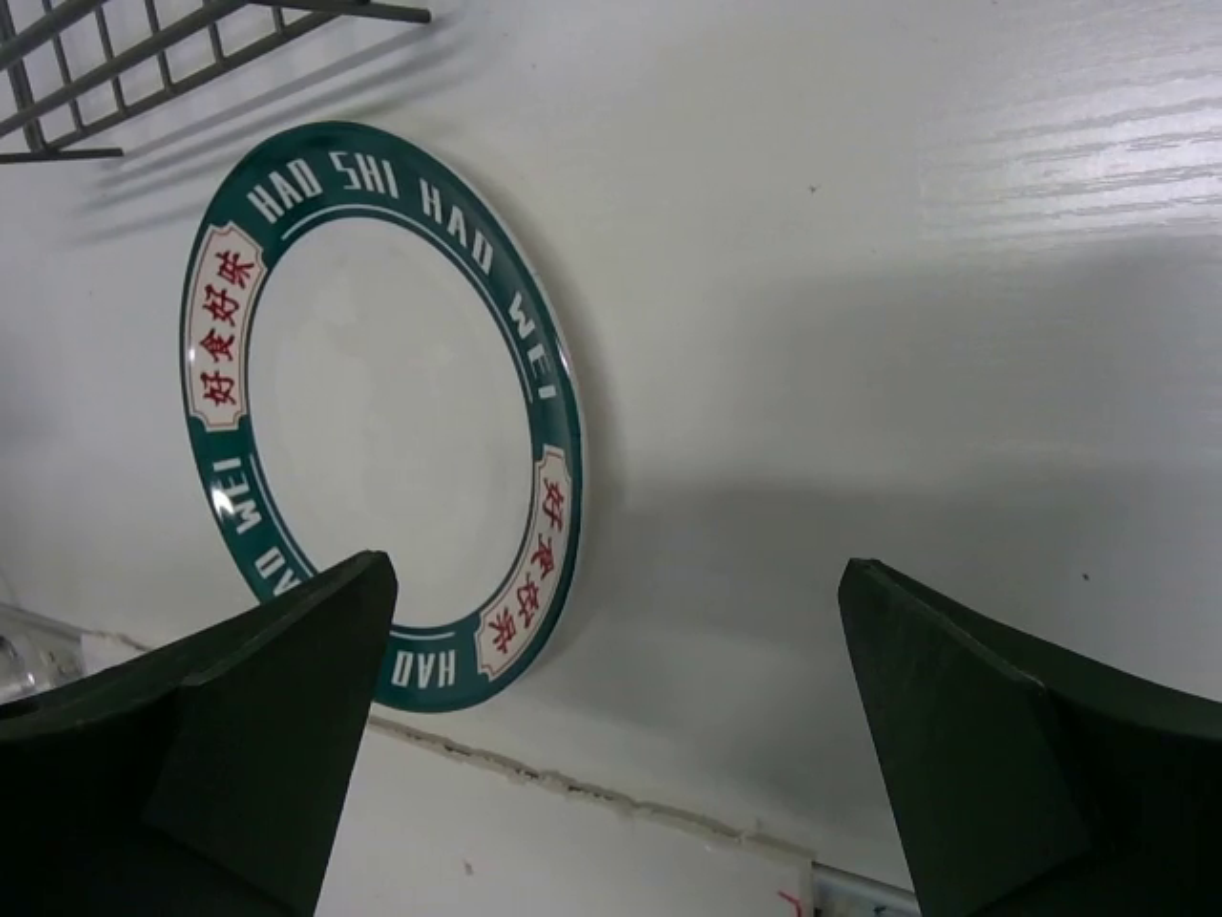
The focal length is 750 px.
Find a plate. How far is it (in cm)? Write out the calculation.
Position in the image: (401, 363)
Edge pixels: (318, 124), (448, 710)
Apparent size = sqrt((448 - 318)^2 + (710 - 124)^2) = 600 px
Actual size ≈ 17.5 cm
Depth = focal length * actual size / apparent size = 750 * 17.5 / 600 = 21.9 cm
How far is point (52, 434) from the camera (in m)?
0.39
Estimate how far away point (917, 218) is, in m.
0.15
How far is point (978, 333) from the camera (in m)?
0.15
